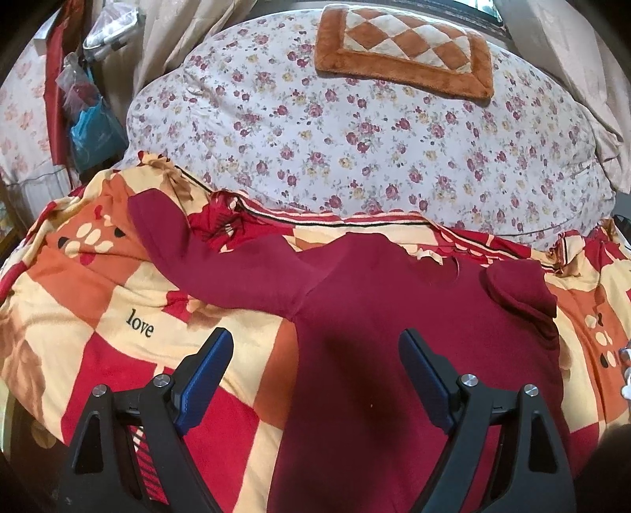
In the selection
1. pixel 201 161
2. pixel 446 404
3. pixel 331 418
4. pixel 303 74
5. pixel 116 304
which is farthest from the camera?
pixel 201 161

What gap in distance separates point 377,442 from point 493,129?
610 millimetres

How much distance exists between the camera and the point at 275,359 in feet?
0.767

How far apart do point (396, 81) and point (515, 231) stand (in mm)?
415

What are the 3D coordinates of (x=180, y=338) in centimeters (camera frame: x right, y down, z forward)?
(-16.3, 8.9, 25.1)

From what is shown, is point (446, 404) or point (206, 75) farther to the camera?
point (206, 75)

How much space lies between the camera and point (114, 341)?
0.751ft

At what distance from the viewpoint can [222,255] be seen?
379 millimetres

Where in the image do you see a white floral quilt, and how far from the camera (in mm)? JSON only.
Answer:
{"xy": [355, 130], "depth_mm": 420}

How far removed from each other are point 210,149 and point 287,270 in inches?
14.35

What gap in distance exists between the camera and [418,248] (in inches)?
16.39

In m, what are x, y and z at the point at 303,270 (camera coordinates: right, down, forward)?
(-0.016, 0.007, 0.302)

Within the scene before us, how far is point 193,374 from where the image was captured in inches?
2.94

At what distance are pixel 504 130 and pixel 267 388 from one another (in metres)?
0.661

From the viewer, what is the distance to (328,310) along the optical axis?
0.253 meters

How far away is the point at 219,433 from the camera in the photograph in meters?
0.168

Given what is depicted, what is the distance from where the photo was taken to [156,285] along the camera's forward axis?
0.304m
